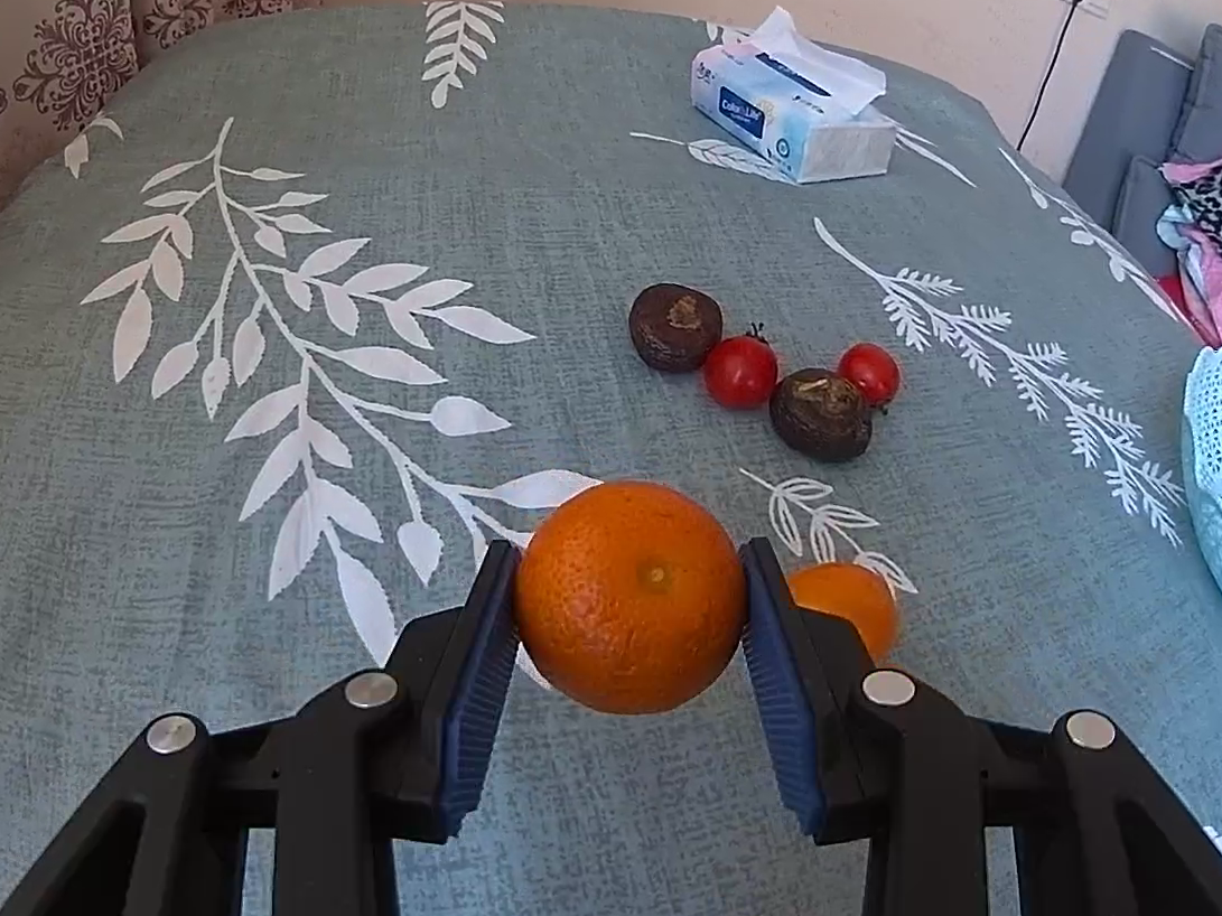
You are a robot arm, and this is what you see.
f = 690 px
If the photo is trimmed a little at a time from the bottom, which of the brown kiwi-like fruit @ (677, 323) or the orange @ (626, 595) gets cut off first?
the orange
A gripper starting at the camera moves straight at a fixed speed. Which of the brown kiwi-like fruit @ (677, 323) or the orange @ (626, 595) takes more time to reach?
the brown kiwi-like fruit
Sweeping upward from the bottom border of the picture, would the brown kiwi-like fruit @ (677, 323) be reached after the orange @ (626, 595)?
yes
